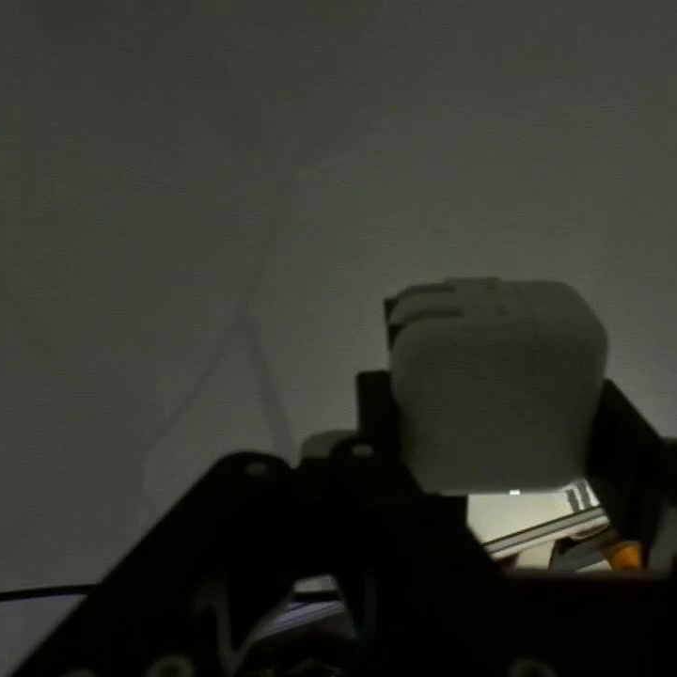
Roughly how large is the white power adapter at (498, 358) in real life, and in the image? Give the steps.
Actual size ≈ 4.8 cm
Opposite edges: (495, 279), (505, 491)
Size in pixels = √((505 − 495)² + (491 − 279)²) = 212 px
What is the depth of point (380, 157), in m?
0.196
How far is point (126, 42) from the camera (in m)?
0.153
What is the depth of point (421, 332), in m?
0.140
